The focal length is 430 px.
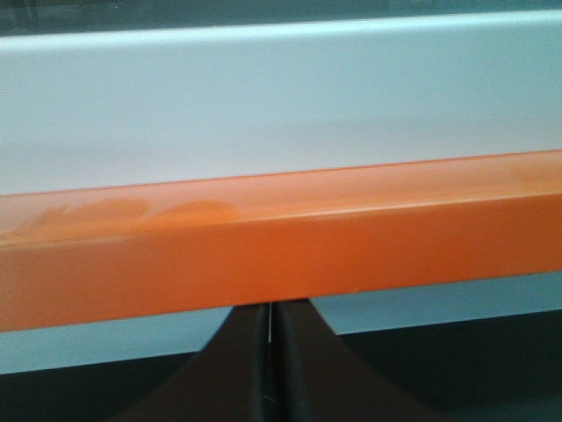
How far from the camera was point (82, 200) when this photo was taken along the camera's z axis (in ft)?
0.37

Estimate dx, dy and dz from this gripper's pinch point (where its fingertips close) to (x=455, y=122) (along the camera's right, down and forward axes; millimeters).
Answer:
(51, -49, 1)

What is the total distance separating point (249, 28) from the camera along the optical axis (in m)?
0.10

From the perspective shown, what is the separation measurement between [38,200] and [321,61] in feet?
0.26

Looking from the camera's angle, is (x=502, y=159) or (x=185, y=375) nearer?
(x=185, y=375)

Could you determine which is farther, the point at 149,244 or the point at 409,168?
the point at 409,168

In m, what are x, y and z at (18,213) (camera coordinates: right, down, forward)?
(-0.059, 0.005, 0.103)

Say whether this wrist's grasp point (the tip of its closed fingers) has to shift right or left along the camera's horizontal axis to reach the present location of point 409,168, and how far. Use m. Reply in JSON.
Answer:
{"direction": "right", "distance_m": 0.038}

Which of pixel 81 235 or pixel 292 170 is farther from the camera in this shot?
pixel 292 170

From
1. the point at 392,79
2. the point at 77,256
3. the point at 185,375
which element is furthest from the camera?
the point at 392,79

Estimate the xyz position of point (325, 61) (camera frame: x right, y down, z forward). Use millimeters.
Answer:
(14, -33, 108)

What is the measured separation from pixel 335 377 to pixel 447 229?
0.05 metres

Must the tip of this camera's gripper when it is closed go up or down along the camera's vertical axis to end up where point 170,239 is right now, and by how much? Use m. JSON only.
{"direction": "up", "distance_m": 0.020}

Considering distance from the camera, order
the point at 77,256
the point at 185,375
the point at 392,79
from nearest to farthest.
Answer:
the point at 185,375 → the point at 77,256 → the point at 392,79

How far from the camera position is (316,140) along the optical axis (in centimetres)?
12.0

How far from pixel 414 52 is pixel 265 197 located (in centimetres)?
5.2

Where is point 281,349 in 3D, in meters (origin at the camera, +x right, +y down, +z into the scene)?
(0.002, 0.033, 0.090)

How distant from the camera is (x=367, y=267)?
3.93 inches

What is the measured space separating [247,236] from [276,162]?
3.3 centimetres

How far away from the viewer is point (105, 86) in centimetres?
10.6

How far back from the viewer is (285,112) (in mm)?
114

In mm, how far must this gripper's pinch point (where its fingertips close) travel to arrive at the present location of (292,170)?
37

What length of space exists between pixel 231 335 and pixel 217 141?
0.05 metres

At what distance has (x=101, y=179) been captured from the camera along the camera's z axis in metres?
0.12

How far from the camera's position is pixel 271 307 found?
0.10 m

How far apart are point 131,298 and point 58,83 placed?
0.177 feet

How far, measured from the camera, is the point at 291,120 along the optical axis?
116mm
